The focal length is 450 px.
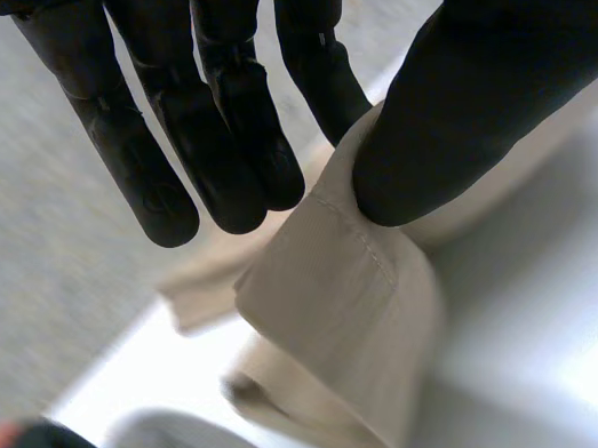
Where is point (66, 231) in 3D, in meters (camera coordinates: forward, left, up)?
(0.580, 0.304, -0.010)

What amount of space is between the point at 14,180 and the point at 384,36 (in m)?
0.643

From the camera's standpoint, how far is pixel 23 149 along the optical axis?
0.553 m

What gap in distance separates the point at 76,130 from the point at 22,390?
34.3cm

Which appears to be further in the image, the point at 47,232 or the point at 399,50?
the point at 399,50

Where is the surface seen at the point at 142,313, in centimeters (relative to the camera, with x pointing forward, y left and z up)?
(62.1, 22.0, -12.6)

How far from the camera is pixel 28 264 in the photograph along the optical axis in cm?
56.0

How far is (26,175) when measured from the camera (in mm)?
555

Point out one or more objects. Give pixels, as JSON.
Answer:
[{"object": "beige trousers", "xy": [341, 326]}]

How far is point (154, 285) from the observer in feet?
2.091

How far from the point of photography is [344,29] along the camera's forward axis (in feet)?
2.565

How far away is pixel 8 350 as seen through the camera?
0.552 metres

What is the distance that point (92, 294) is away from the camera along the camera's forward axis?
0.598m

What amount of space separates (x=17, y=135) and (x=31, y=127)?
0.019 m

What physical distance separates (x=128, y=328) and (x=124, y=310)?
2.6 cm

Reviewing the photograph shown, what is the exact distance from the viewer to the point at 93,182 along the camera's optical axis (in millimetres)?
594
